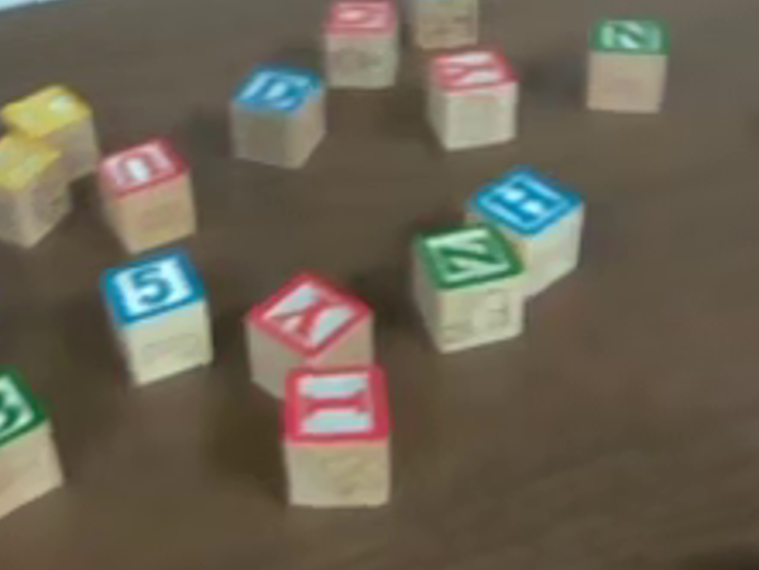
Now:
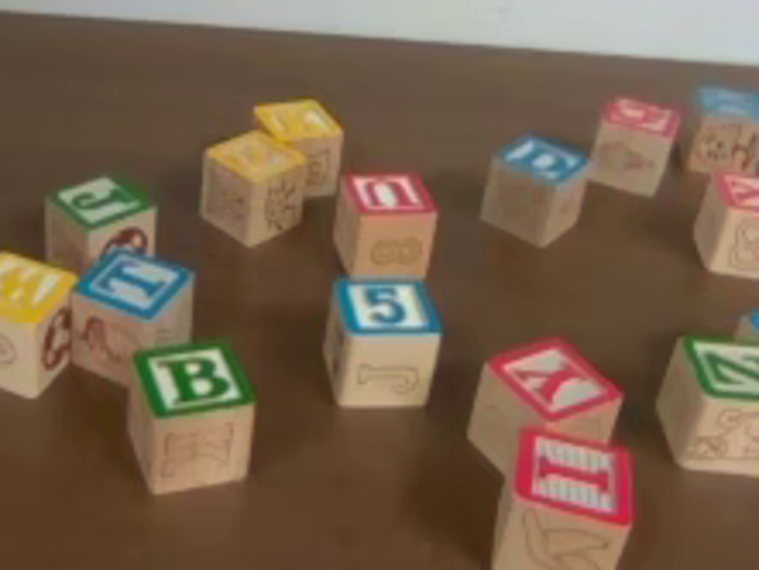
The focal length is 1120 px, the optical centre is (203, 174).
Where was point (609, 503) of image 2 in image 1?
[368, 421]
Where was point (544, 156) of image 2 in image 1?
[275, 86]
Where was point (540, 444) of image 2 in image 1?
[304, 384]
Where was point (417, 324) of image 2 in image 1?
[182, 295]
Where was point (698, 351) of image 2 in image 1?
[431, 248]
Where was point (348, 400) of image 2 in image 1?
[142, 378]
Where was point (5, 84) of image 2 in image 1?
out of view
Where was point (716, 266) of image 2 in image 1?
[451, 143]
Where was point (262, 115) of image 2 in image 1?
[10, 115]
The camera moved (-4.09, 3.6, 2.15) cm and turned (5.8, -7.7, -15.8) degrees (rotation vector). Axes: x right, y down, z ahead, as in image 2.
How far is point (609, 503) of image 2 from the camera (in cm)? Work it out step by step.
Same point in image 1: (368, 421)
Lens distortion: small
Without the rotation = (368, 421) rotated by (-5.8, 7.7, 15.8) degrees = (437, 609)
Disparity in x = 437 - 609 = -172 px
Pixels from centre = 437 - 203 = 234 px
Depth = (focal length · move right - pixels from centre · move ahead) / disparity = (1120 · (-4.09) - 234 · 2.15) / (-172) = (-4580.8 - 503.1) / (-172) = -5083.9 / (-172) = 29.6 cm
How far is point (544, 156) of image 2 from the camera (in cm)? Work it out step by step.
Same point in image 1: (275, 86)
Lens distortion: small
Without the rotation = (275, 86) rotated by (-5.8, 7.7, 15.8) degrees = (432, 242)
Disparity in x = 432 - 544 = -112 px
Pixels from centre = 432 - 203 = 229 px
Depth = (focal length · move right - pixels from centre · move ahead) / disparity = (1120 · (-4.09) - 229 · 2.15) / (-112) = (-4580.8 - 492.35) / (-112) = -5073.15 / (-112) = 45.3 cm
